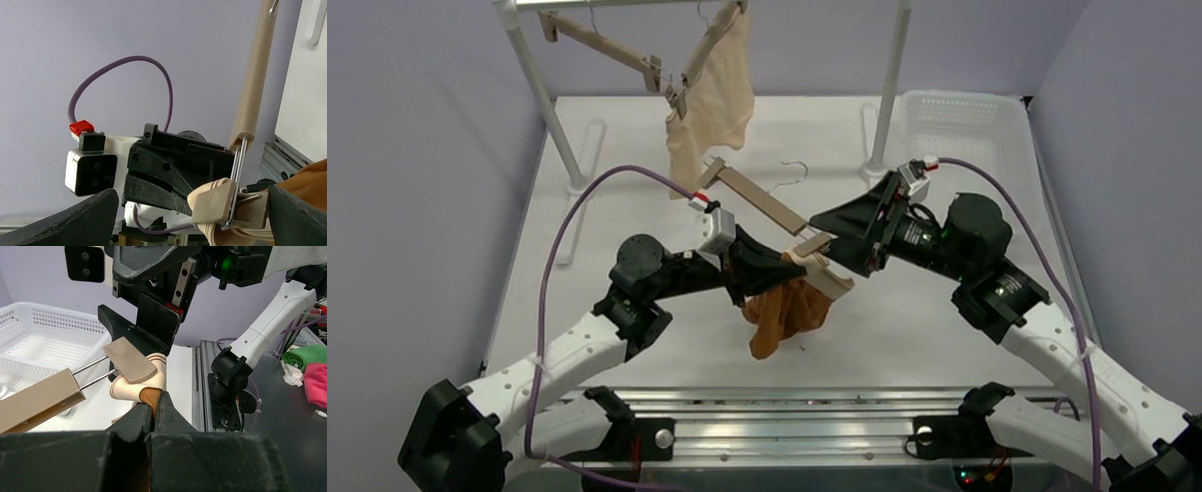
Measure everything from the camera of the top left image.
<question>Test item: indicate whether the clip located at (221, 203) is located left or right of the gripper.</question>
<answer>right</answer>
